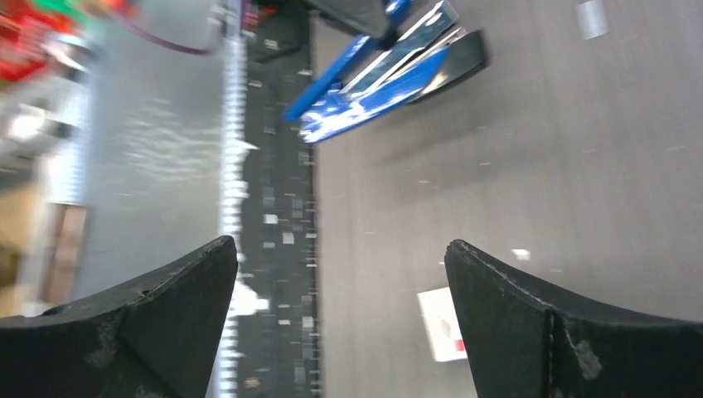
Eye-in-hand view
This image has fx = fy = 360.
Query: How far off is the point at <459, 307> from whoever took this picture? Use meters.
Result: Approximately 0.132 m
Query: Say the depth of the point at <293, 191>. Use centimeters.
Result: Approximately 40.6 cm
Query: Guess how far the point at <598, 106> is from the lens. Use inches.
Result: Approximately 11.2 in
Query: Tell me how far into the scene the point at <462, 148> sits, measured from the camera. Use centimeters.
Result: Approximately 33.0 cm
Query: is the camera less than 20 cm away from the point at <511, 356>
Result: Yes
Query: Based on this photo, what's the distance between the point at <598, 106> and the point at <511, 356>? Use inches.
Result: Approximately 11.0 in
